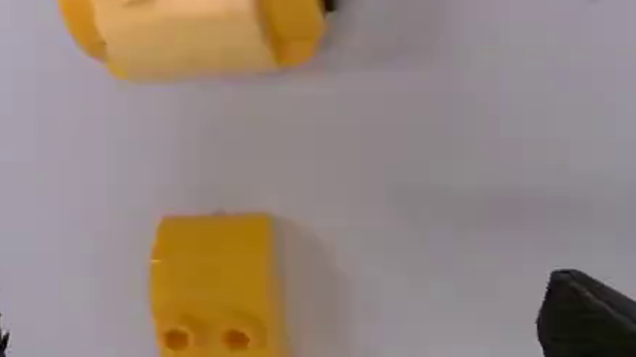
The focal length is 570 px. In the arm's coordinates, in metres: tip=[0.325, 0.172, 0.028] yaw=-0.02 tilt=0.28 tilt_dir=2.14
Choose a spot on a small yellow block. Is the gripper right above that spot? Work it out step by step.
Small yellow block: at (225, 317)
Spot straight below the gripper: (310, 172)
Gap right in the picture ≈ -0.019 m
Gap up in the picture ≈ -0.031 m
Picture right, in the arm's axes = (cos(yaw), sin(yaw)) = (cos(-0.02), sin(-0.02)) = (1.000, -0.020)
Picture up, in the arm's axes = (-sin(yaw), cos(yaw)) = (0.020, 1.000)
Move = gap right × picture right + gap up × picture up = -0.019 × (1.000, -0.020) + (-0.031) × (0.020, 1.000) = (-0.020, -0.031) m
Goal = tip + move = (0.325, 0.172) + (-0.020, -0.031) = (0.305, 0.141) m
Distance to move = √((-0.020)² + (-0.031)²) = 0.037 m
Lined up (within 0.02 m)? 0.037 ≥ 0.02, so no
